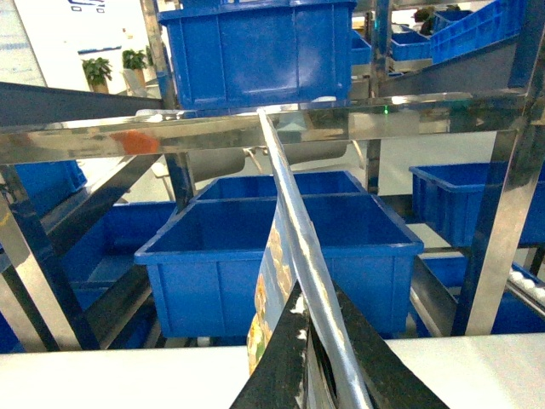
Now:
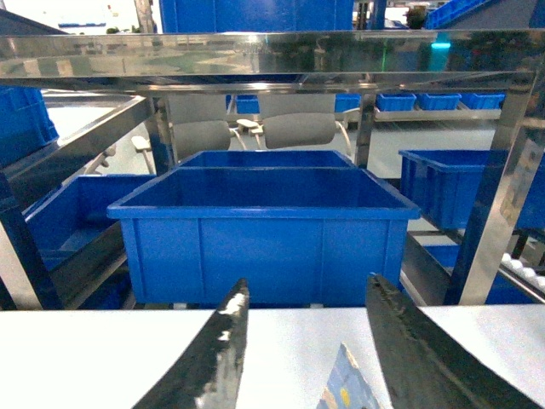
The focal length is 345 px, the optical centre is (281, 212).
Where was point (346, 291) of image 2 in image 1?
hidden
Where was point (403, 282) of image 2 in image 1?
[416, 306]
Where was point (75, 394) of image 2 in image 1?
out of view
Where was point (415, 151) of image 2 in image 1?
[424, 167]
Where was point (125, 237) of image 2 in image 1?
[151, 280]
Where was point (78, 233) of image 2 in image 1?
[107, 261]
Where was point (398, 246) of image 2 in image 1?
[404, 280]
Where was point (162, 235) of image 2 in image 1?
[184, 277]
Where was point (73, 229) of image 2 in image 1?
[101, 256]
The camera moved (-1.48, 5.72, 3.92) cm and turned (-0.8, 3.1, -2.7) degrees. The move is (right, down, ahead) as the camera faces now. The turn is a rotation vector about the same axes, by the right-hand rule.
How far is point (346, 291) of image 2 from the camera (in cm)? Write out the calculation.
Match in image 1: hidden, so can't triangulate
Depth ≈ 55.5 cm
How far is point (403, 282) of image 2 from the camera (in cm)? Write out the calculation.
Match in image 1: (416, 306)
Lens distortion: small
With the camera's turn undone = (416, 306) rotated by (0.8, -3.1, 2.7) degrees = (390, 305)
Parallax in y = 305 - 282 = 23 px
Pixels from centre = 305 - 212 = 93 px
Depth = (focal length · move down - pixels from centre · move ahead) / parallax = (345 · 5.72 - 93 · 3.92) / 23 = (1973.4 - 364.56) / 23 = 1608.84 / 23 = 69.9 cm
